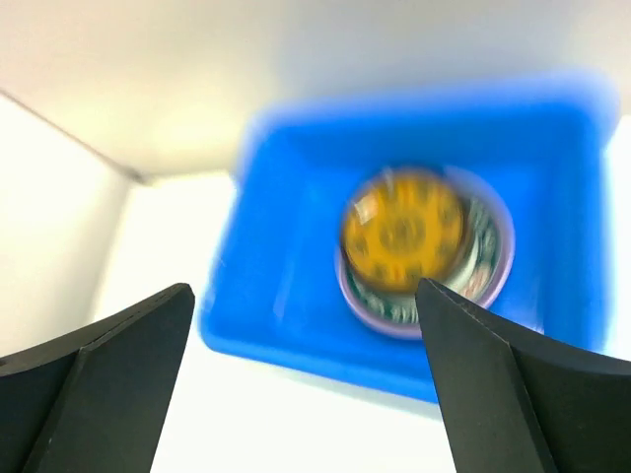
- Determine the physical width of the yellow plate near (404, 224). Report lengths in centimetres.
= 14.5
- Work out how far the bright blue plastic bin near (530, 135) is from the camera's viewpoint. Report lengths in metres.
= 0.411
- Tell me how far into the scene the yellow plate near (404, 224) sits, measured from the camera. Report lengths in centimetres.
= 46.5
